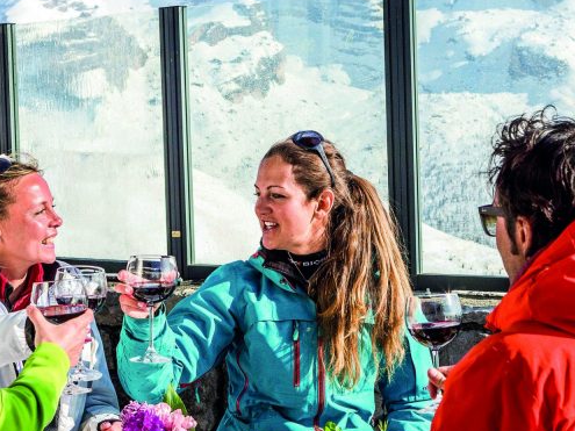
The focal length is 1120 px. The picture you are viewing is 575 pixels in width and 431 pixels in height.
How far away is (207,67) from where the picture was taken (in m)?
5.33

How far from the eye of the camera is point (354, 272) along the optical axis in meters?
3.35

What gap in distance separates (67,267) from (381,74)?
2720 millimetres

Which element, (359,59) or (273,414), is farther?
(359,59)

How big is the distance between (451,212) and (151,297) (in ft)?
7.66

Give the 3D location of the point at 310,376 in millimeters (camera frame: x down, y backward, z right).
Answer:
(465, -3243, 67)

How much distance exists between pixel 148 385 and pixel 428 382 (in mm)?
812

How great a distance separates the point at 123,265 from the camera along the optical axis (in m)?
5.57

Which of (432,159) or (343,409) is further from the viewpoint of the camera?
(432,159)

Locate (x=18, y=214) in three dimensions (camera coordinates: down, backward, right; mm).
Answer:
(-3, -3393, -818)

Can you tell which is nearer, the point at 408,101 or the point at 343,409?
the point at 343,409

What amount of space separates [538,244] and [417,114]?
303 centimetres

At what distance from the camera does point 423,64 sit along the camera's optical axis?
482 centimetres

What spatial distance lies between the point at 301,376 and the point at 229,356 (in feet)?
0.88

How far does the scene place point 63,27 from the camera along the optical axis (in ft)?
19.2

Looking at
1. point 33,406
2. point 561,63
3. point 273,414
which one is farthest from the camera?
point 561,63

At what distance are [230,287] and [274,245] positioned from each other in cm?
18

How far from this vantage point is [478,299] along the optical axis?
4615 mm

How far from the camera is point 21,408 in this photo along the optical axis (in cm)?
205

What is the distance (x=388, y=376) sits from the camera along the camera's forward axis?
10.8ft

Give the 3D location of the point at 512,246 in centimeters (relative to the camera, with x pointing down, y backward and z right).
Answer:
(5, -189, 38)

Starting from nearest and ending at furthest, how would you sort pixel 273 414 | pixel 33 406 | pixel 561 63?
pixel 33 406
pixel 273 414
pixel 561 63

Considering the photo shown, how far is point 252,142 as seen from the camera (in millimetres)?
5227
